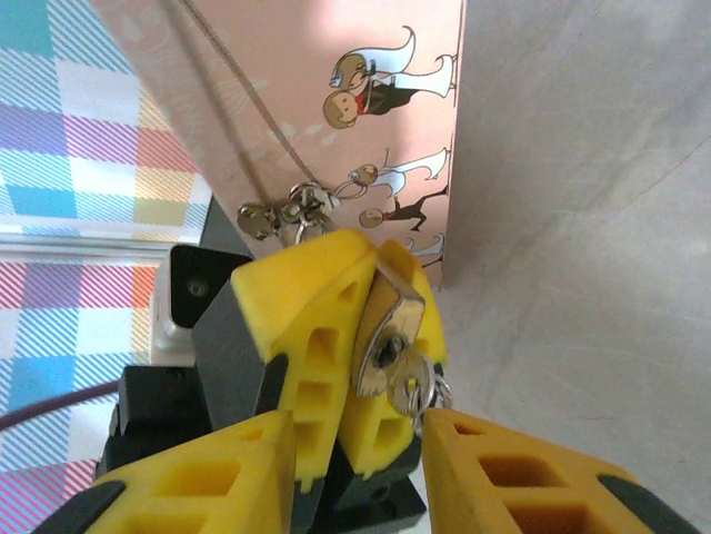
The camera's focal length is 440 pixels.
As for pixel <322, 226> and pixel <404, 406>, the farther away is pixel <322, 226>.
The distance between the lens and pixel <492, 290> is 0.230 m.
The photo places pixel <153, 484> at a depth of 0.064 m.
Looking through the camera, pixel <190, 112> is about 0.116 m away.
